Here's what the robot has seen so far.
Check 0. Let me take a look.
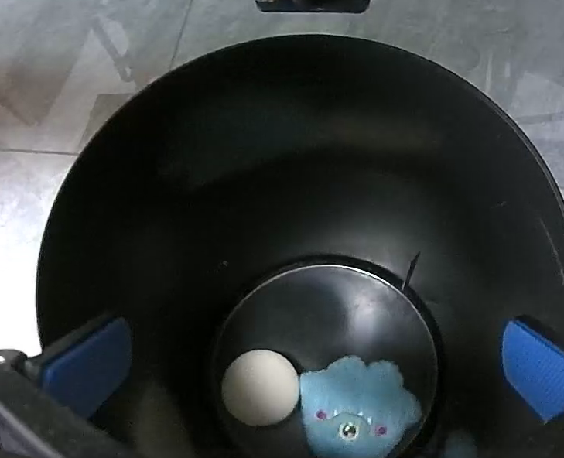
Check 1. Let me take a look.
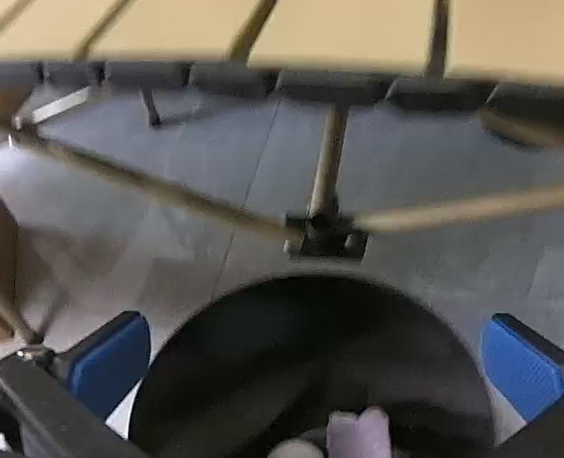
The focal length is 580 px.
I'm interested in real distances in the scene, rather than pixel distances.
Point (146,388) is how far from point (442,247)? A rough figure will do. 48 centimetres
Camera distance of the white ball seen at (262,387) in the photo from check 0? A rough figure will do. 44 centimetres
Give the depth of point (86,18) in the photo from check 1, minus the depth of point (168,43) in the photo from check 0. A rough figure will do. -42 centimetres
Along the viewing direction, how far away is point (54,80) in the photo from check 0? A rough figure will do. 63 centimetres
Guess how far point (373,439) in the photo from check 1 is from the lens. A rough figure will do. 49 centimetres
